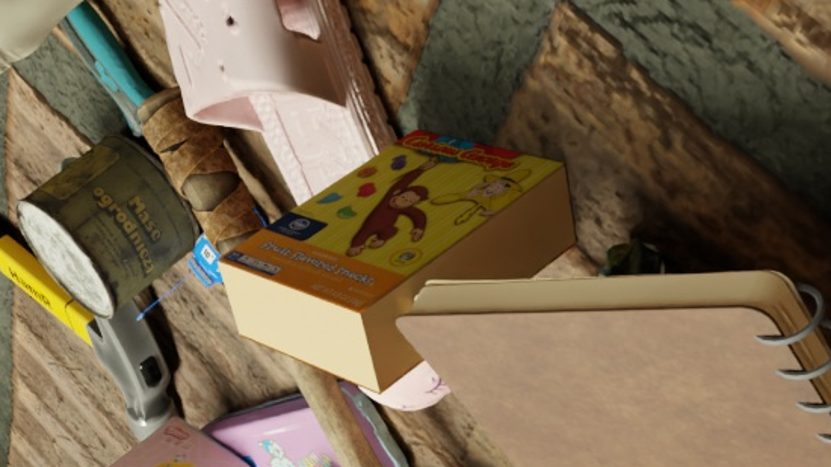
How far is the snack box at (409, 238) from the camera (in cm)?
60.0
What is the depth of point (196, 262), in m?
0.80
